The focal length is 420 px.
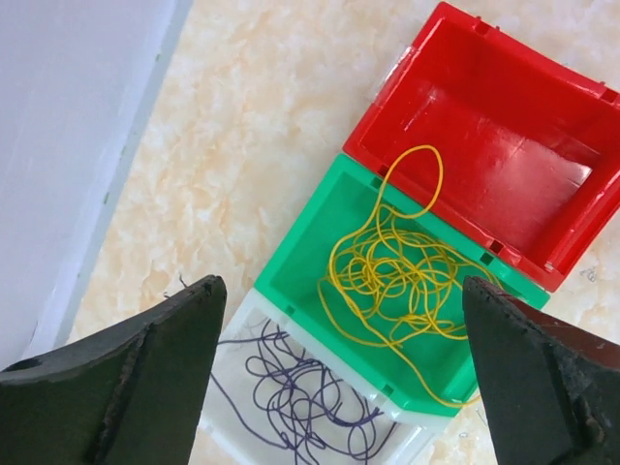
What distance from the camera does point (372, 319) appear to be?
34.1cm

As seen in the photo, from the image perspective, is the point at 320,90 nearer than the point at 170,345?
No

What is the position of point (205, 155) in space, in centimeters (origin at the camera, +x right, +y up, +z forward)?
(-10.3, 7.6, 42.5)

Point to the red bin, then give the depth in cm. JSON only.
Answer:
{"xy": [506, 145], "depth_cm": 32.6}

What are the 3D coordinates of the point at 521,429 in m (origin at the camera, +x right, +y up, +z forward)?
(0.050, -0.047, 0.095)

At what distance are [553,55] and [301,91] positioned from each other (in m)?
0.213

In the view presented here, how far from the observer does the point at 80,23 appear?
1.253 ft

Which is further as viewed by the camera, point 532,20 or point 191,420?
point 532,20

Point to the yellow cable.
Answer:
(389, 281)

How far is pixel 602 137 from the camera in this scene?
26.6 centimetres

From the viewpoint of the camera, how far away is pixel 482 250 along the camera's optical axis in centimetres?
26.2

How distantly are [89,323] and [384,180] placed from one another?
37.9 cm

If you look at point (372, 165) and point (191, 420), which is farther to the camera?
point (372, 165)

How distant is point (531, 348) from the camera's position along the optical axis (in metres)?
0.090

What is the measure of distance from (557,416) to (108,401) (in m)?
0.087

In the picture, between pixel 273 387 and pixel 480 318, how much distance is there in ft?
0.906

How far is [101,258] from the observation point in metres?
0.472

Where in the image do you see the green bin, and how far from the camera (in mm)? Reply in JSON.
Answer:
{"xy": [293, 266], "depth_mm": 319}

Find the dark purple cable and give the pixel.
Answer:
[302, 397]

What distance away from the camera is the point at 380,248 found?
13.47 inches

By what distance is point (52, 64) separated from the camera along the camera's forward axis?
0.378m
